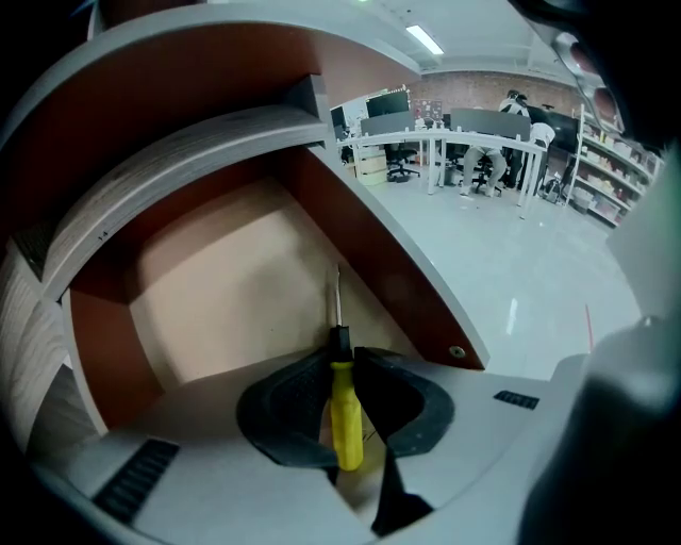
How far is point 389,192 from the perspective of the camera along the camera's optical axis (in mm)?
2158

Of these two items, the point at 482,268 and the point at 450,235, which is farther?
the point at 450,235

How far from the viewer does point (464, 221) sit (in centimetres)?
122.5

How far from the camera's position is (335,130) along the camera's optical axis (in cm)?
221.7

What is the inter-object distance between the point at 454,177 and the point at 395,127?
1.39m

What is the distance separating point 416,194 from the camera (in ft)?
6.34

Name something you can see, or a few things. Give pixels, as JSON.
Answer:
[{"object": "screwdriver", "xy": [346, 416]}, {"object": "drawer", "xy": [212, 286]}]

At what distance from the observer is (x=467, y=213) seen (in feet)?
4.39

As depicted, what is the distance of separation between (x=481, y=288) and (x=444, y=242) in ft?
1.55

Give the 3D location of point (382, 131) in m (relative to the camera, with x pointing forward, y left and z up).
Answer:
(1.734, -0.567, 1.898)

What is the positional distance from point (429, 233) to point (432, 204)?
0.71 meters

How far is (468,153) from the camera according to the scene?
1.42 m

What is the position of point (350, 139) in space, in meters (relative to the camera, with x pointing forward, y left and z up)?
(2.161, -0.158, 2.117)

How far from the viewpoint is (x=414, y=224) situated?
1327 mm

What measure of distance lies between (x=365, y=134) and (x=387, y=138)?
38.2cm

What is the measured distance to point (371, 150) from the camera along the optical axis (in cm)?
219.3

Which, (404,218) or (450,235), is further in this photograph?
(404,218)
